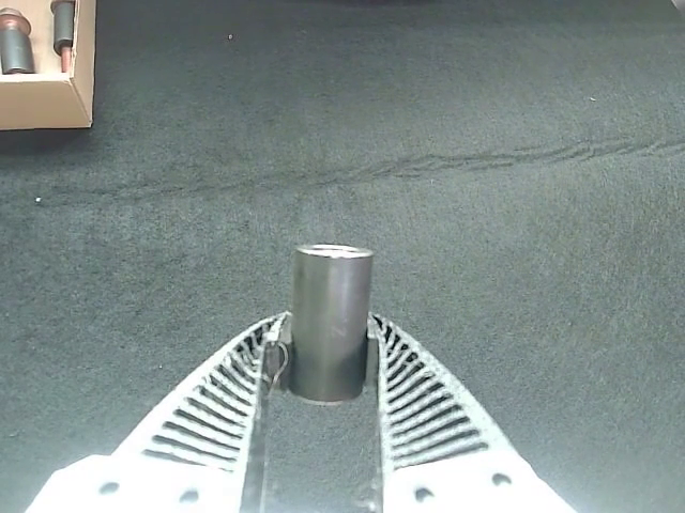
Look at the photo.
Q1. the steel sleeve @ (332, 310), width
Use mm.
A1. 18 mm.

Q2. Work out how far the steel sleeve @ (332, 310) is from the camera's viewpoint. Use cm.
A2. 11.5 cm.

